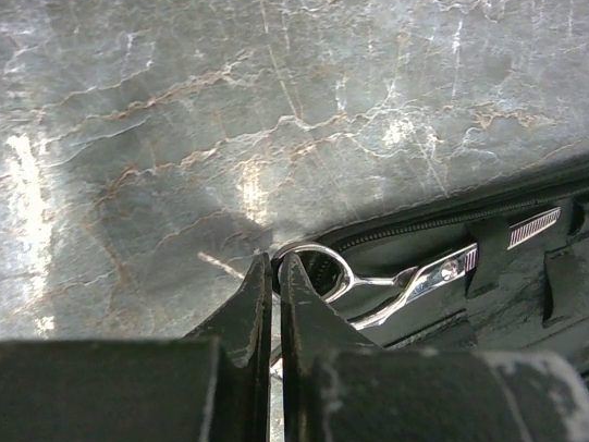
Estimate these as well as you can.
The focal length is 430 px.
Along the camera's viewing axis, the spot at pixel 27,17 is 0.11 meters out.
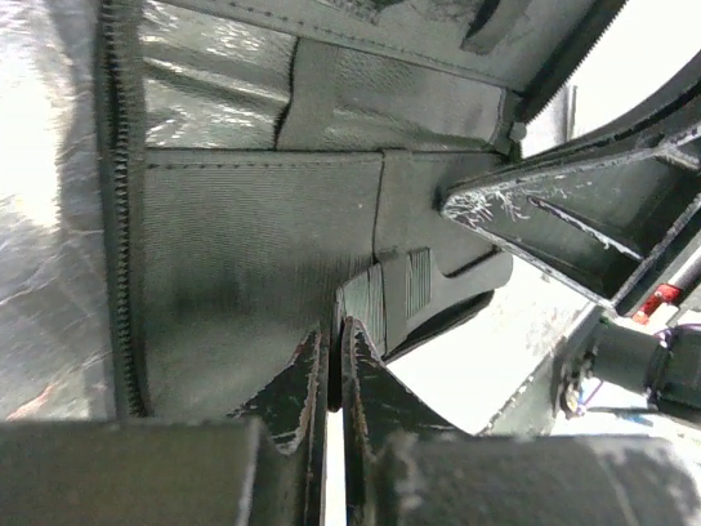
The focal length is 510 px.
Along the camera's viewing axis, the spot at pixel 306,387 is 0.09 meters out.
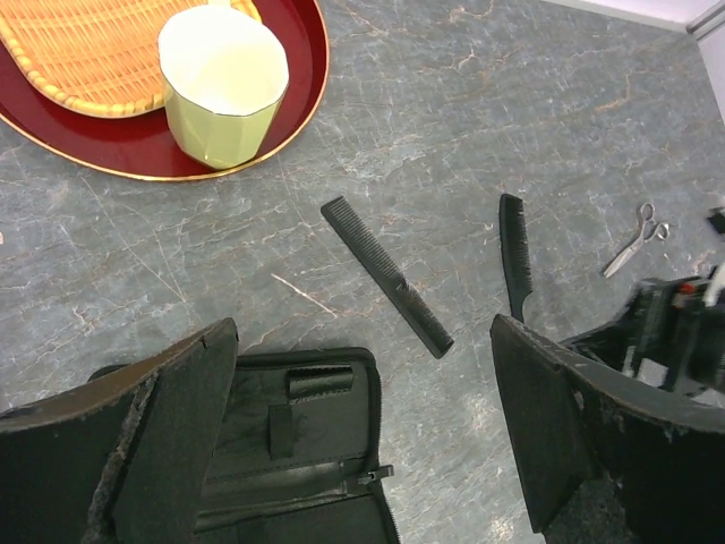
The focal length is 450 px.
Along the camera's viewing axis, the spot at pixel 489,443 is 0.43 meters out.
